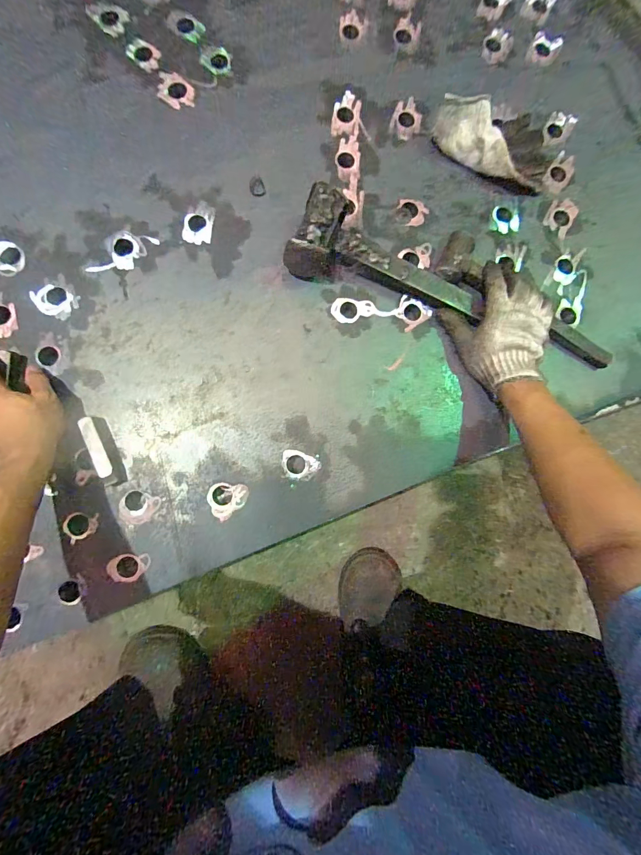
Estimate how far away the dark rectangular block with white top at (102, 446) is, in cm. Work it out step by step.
Opposite edges: (90, 416), (116, 486)
True size ≈ 9.0 cm
Size in pixels = sqrt((116 - 90)^2 + (486 - 416)^2) = 75 px
Focal length ≈ 360 px
Depth = focal length * true size / size in pixels = 360 * 9.0 / 75 = 43.2 cm
